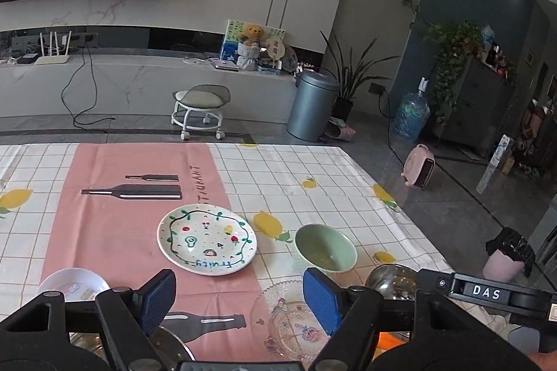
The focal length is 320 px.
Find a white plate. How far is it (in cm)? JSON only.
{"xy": [203, 238], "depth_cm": 47.3}
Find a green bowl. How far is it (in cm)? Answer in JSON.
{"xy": [323, 246], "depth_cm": 48.0}
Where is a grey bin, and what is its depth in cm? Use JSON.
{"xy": [316, 89], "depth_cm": 175.8}
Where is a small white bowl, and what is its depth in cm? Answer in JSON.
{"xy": [80, 284], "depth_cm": 35.1}
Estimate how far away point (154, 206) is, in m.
0.52
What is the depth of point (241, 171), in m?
0.67
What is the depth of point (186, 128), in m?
1.61
